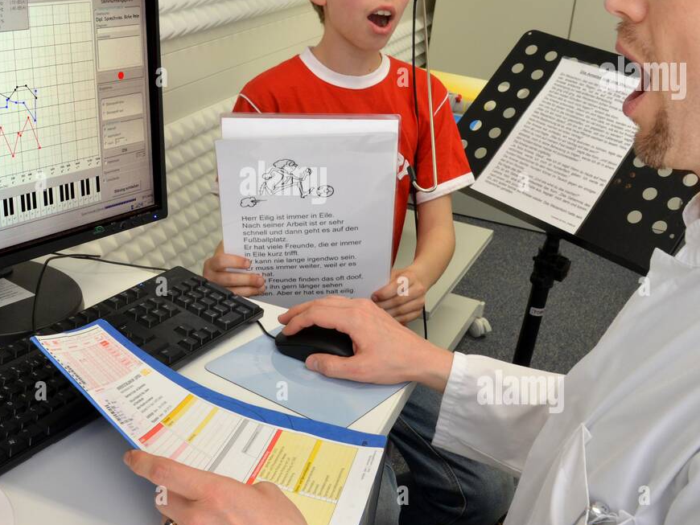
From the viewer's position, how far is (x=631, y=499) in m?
0.82

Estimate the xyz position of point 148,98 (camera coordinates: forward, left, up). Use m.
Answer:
(1.14, 0.29, 0.24)

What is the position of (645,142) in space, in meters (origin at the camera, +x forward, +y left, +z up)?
(0.97, -0.35, 0.14)

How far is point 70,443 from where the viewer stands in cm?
82

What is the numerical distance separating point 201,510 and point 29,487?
18cm

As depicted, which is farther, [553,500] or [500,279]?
[500,279]

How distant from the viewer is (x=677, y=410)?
795mm

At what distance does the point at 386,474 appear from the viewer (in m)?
1.28

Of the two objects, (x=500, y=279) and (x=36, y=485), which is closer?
(x=36, y=485)

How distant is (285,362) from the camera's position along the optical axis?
1024 mm

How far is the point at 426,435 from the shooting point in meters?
1.56

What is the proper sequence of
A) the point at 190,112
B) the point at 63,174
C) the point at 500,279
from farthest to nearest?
the point at 500,279 → the point at 190,112 → the point at 63,174

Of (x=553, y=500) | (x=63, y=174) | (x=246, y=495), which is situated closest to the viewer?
(x=246, y=495)

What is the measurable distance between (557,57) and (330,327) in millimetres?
914

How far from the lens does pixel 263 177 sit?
3.65ft

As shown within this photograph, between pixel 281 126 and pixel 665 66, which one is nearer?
pixel 665 66

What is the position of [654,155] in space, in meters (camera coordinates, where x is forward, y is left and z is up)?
(0.96, -0.35, 0.13)

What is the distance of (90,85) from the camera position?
1.05 metres

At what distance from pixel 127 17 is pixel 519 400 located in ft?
2.51

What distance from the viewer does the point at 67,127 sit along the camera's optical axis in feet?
3.40

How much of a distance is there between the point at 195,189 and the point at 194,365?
107 centimetres

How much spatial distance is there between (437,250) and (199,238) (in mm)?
699

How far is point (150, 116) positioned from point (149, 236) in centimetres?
70
